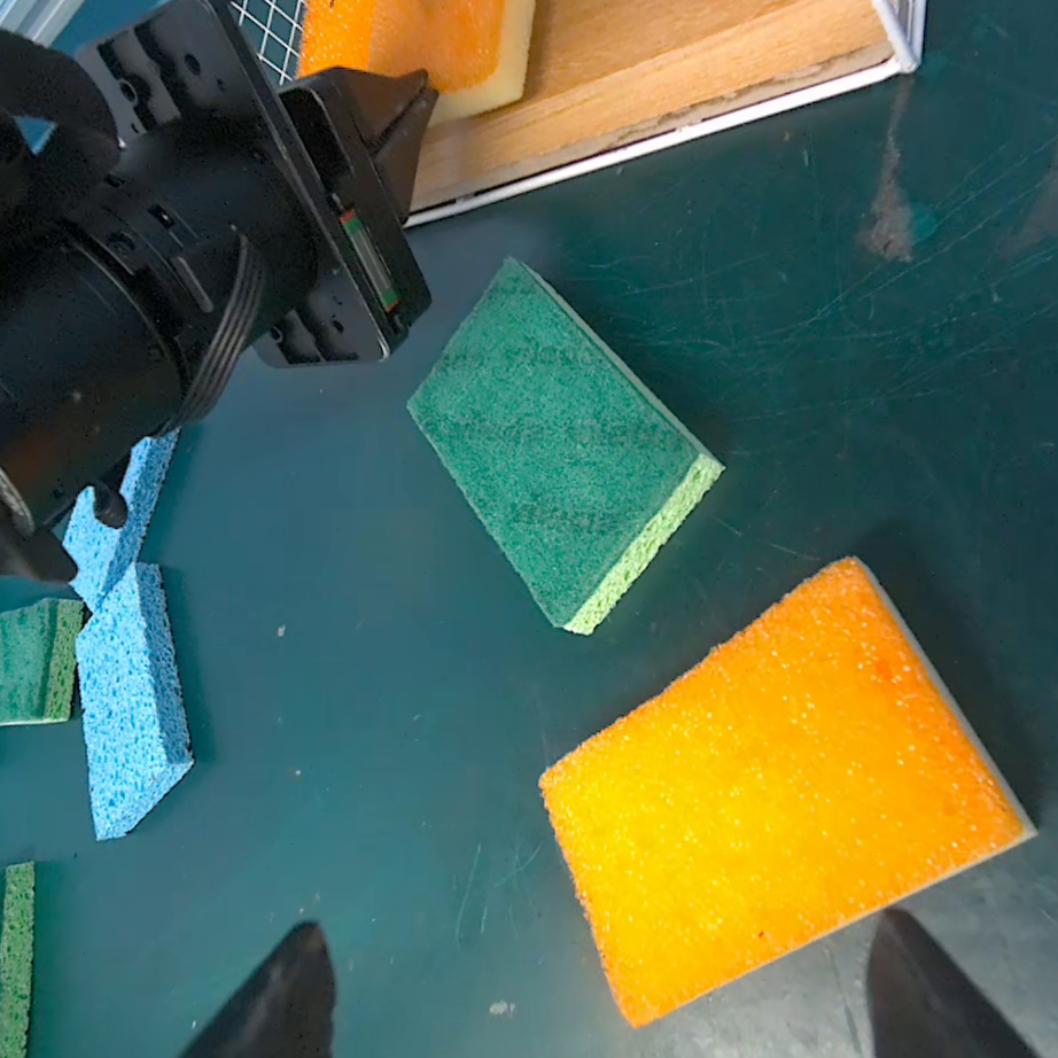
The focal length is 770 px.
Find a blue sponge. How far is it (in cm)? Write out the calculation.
Position in the image: (130, 675)
Edge pixels: (123, 571), (144, 815)
Size in pixels = sqrt((144 - 123)**2 + (815 - 571)**2) = 245 px
Physical size ~ 13.0 cm
Depth = focal length * physical size / size in pixels = 770 * 13.0 / 245 = 40.9 cm
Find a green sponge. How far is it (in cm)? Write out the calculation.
Position in the image: (581, 469)
Edge pixels: (477, 514), (628, 370)
Size in pixels = sqrt((628 - 477)**2 + (514 - 370)**2) = 209 px
Physical size ~ 7.1 cm
Depth = focal length * physical size / size in pixels = 770 * 7.1 / 209 = 26.2 cm
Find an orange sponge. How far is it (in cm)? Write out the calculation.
Position in the image: (795, 790)
Edge pixels: (575, 878), (946, 693)
Size in pixels = sqrt((946 - 575)**2 + (878 - 693)**2) = 415 px
Physical size ~ 11.4 cm
Depth = focal length * physical size / size in pixels = 770 * 11.4 / 415 = 21.2 cm
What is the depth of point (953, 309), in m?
0.210
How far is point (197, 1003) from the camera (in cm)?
36.0
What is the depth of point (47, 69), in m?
0.159
